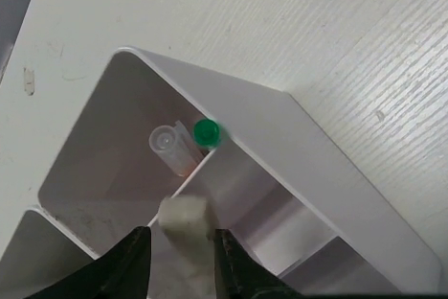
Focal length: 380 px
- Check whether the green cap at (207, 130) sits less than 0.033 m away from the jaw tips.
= no
